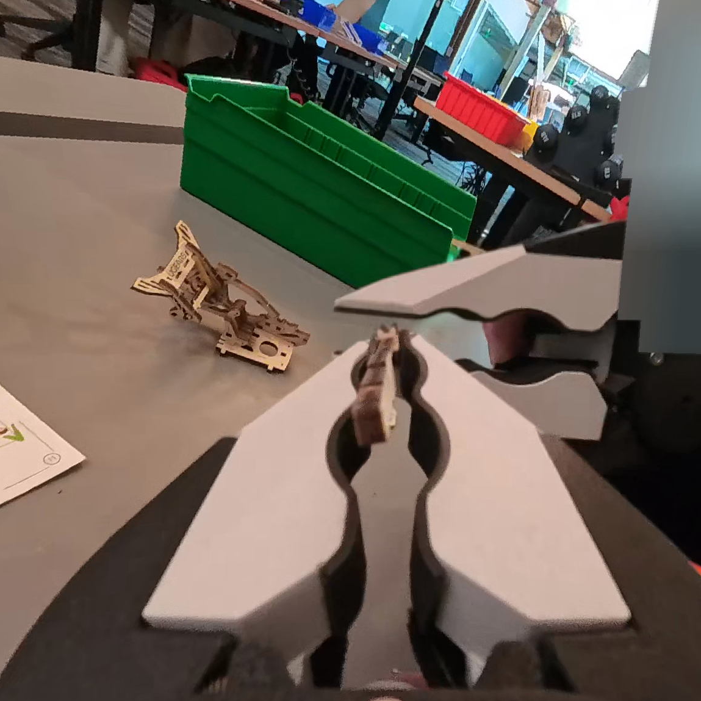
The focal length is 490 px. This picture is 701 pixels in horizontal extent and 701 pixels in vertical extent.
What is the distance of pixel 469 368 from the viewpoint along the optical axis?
165mm

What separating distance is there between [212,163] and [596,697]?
0.527 metres

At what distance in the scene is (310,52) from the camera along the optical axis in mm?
3413

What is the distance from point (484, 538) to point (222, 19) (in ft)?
9.286

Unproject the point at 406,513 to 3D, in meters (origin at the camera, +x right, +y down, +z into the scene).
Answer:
(0.036, 0.100, 0.289)

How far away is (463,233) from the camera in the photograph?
0.644m

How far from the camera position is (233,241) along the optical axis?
48.7 cm

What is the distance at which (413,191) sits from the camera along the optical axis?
64.1cm

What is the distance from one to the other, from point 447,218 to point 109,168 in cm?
37.8

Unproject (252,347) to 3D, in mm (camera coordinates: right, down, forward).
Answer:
(-65, 0, 349)

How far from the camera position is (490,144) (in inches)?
63.29

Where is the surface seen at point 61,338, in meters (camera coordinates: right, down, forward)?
(-0.162, -0.005, 0.296)

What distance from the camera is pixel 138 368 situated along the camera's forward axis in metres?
0.301

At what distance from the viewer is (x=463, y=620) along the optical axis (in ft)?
0.212

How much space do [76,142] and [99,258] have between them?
21.0 centimetres

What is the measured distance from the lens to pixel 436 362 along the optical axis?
0.115 meters
